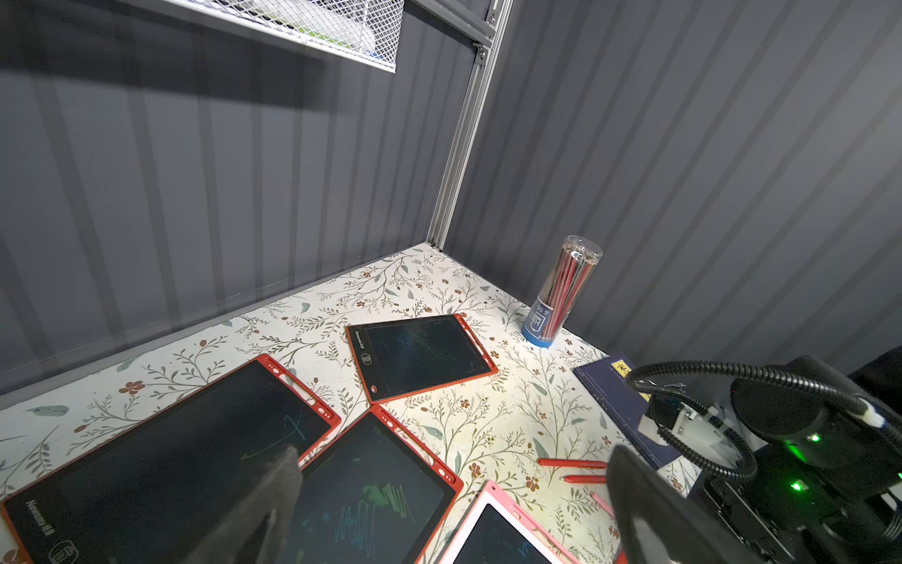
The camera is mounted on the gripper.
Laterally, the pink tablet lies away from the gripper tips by 5.2 cm to the right.
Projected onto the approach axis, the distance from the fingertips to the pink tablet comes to 12.1 cm.
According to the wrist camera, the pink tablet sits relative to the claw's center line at 28.7 cm down.
